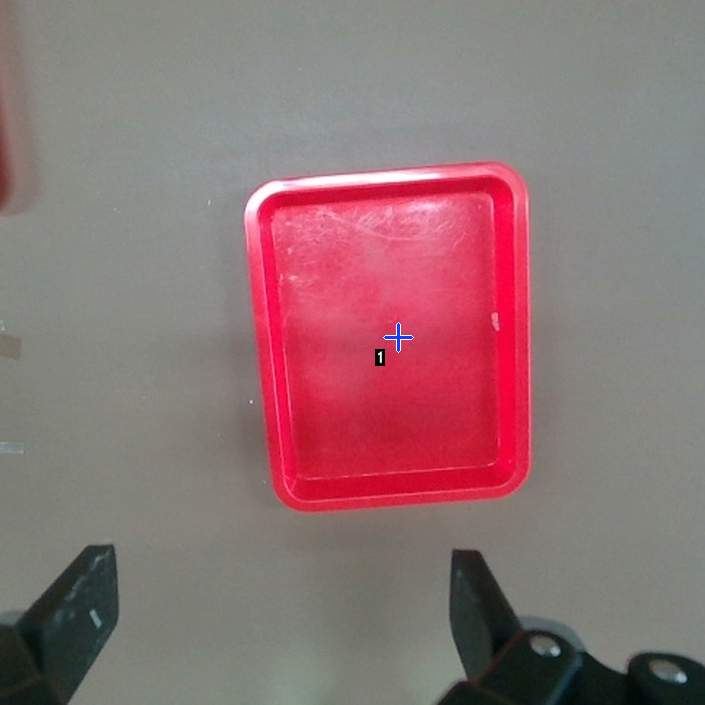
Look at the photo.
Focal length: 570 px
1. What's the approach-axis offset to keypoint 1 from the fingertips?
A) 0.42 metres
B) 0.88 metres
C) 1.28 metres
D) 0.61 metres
A
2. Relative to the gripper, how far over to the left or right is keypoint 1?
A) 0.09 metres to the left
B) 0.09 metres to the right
B
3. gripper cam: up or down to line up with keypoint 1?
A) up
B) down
A
